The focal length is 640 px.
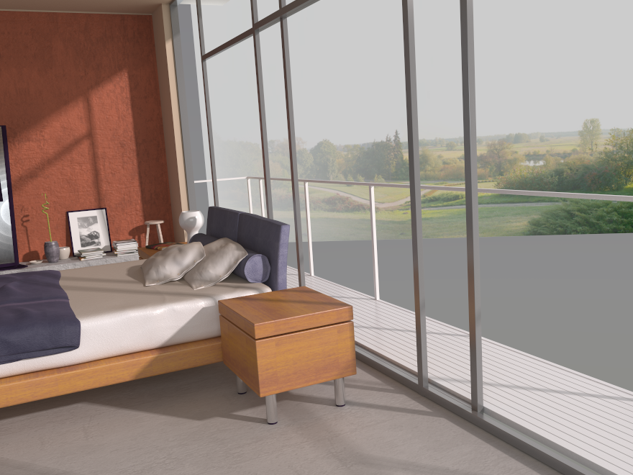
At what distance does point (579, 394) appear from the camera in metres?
3.25

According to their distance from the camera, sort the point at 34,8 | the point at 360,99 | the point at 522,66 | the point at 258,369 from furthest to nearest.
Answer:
the point at 360,99
the point at 522,66
the point at 34,8
the point at 258,369

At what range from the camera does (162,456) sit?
10.0 ft

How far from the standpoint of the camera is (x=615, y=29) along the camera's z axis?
2143 cm

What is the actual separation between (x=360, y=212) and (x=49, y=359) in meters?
21.4

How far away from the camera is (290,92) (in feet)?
15.9

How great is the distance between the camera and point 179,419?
348 cm

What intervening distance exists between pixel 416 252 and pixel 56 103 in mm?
5790

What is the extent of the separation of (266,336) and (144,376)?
888 millimetres

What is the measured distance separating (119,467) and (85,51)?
6056 millimetres

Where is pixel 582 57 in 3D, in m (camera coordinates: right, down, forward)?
(9.12, -6.18, 21.81)

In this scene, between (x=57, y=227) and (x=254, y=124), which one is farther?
(x=254, y=124)

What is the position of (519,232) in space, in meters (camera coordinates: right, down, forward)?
(7.44, -0.20, 23.21)

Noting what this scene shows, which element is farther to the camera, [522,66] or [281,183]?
[281,183]

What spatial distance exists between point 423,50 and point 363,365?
20.7 m

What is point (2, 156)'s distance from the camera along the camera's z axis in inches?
279

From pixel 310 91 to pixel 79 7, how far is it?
56.8 ft

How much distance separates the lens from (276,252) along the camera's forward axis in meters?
4.10

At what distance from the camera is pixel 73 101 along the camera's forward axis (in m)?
7.72

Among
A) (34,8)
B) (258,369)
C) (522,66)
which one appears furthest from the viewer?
(522,66)

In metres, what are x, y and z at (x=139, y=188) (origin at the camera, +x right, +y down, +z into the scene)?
(-2.25, -0.61, 8.14)

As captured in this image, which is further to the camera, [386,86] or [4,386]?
[386,86]

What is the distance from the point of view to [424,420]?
3.25 metres
